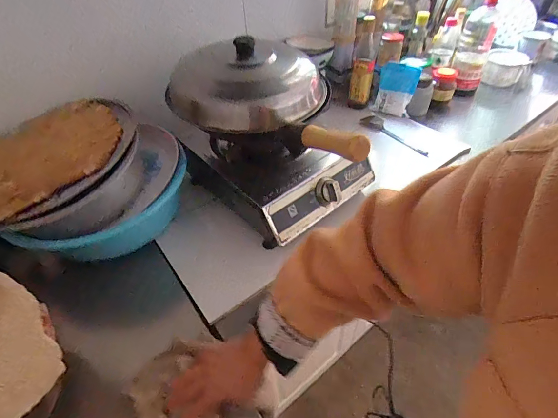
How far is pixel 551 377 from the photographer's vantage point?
154 millimetres

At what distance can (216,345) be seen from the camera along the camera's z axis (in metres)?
0.494

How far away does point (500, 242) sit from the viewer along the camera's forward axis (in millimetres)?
199

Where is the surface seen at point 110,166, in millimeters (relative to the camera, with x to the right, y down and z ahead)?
(-280, -70, 551)

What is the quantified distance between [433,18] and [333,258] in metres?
1.169

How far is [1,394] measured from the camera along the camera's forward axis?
1.063 feet

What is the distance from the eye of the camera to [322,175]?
0.634 m

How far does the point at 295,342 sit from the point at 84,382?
50.8 centimetres

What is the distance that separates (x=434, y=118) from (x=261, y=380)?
0.954 m

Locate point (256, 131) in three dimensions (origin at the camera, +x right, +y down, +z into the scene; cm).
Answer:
(-3.6, -12.9, 53.8)

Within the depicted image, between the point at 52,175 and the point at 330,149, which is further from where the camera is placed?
the point at 52,175

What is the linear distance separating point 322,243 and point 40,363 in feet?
1.117

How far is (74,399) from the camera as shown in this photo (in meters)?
0.624

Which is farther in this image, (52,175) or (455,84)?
(455,84)

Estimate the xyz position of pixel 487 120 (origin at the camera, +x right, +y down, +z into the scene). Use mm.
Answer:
(787, -334, 1178)

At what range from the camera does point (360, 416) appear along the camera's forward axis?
108.8 cm

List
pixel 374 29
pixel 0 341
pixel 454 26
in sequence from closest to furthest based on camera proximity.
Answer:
pixel 0 341
pixel 374 29
pixel 454 26

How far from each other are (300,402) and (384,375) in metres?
0.322

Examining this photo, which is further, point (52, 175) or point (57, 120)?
point (57, 120)

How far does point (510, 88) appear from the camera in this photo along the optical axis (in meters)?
1.115

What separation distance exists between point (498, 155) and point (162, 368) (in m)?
0.485

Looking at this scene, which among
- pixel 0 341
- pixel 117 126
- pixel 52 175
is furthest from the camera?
pixel 117 126

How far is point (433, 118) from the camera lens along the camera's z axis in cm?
103.6
